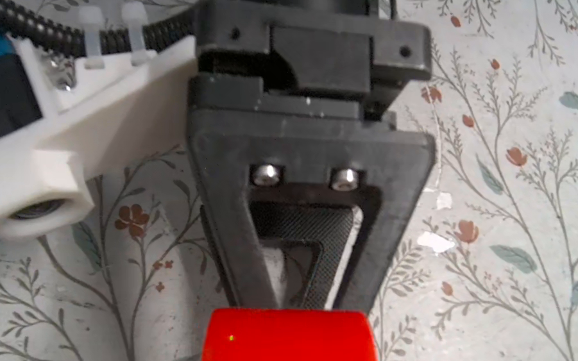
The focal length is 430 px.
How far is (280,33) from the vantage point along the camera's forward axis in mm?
125

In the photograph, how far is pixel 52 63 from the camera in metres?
0.15

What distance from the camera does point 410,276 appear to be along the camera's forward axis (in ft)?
0.67

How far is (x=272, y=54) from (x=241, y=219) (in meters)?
0.04

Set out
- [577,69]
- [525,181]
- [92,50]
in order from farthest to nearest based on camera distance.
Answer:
[577,69] → [525,181] → [92,50]

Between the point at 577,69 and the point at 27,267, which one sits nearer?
the point at 27,267

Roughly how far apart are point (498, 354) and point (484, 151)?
10.5cm

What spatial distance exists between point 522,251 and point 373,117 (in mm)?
125

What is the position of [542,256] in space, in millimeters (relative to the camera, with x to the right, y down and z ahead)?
(127, 37, 216)

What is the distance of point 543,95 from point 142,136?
23.6 centimetres

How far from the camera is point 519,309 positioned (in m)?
0.20

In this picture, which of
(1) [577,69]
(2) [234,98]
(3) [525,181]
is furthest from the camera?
(1) [577,69]

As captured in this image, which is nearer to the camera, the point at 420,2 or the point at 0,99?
the point at 0,99

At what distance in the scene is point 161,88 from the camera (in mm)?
142

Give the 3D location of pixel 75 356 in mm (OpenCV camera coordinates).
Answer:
(-90, 69, 168)

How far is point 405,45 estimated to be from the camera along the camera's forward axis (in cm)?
13.2

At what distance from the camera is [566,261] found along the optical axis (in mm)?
217

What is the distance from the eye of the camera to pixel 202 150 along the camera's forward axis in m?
0.12

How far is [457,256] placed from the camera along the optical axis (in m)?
0.21

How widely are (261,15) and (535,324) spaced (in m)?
0.18

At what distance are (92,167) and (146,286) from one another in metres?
0.06

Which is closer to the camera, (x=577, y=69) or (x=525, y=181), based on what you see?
(x=525, y=181)

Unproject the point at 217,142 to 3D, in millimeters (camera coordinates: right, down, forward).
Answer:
(-19, -9, 118)
